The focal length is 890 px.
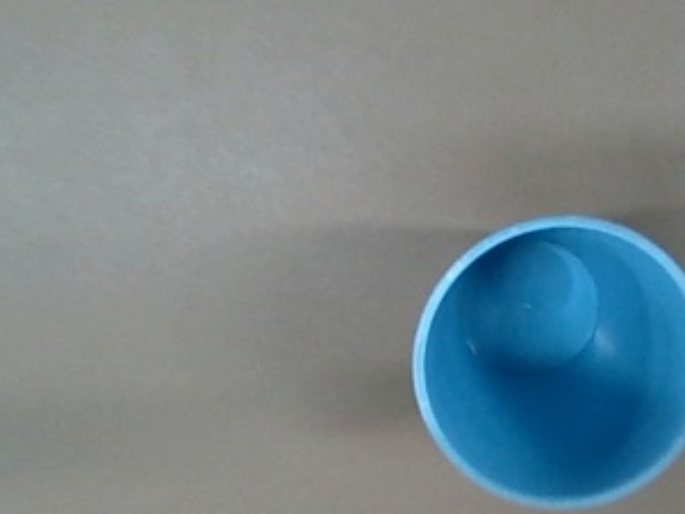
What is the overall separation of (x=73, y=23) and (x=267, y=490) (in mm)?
189

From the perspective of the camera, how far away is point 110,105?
0.342 metres

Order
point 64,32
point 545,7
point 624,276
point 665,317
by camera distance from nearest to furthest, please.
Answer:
point 665,317 → point 624,276 → point 545,7 → point 64,32

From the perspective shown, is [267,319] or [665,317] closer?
[665,317]

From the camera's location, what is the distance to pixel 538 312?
0.331m

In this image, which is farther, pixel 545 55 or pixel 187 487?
pixel 187 487

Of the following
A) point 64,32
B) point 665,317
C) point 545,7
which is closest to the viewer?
point 665,317

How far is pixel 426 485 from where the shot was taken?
34.6cm

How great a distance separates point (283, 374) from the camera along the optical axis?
1.137 feet

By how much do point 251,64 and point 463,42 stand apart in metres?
0.078

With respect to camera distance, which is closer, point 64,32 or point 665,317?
point 665,317

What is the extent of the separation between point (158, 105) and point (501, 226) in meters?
0.134

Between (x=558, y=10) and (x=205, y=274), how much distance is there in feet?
0.538

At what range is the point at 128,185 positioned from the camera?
345 millimetres

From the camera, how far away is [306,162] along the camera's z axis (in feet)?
1.104

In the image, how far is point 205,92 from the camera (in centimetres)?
33.8

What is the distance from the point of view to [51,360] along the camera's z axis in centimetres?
35.6

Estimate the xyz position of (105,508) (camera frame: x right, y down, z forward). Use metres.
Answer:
(-0.093, 0.100, 0.361)

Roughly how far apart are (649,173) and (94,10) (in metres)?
0.212

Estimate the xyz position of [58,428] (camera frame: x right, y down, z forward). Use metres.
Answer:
(-0.110, 0.068, 0.359)

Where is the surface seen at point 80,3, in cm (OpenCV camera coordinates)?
(-9.2, -9.1, 34.0)

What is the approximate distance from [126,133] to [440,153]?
0.380 ft

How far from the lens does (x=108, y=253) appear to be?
349 millimetres
